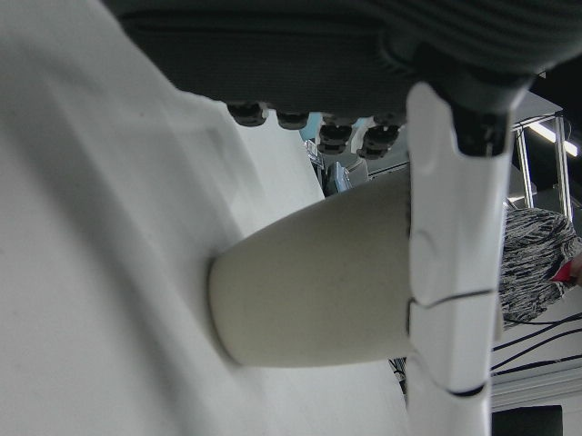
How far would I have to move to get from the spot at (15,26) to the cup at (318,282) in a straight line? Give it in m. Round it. roughly 0.13 m
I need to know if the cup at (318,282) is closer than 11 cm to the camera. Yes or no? no
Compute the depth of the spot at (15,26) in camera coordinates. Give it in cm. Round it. Roughly 12 cm from the viewpoint.
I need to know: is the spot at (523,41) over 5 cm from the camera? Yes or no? yes
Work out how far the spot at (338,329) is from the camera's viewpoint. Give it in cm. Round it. Estimated at 16 cm.
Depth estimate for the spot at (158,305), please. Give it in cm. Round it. Approximately 15 cm.
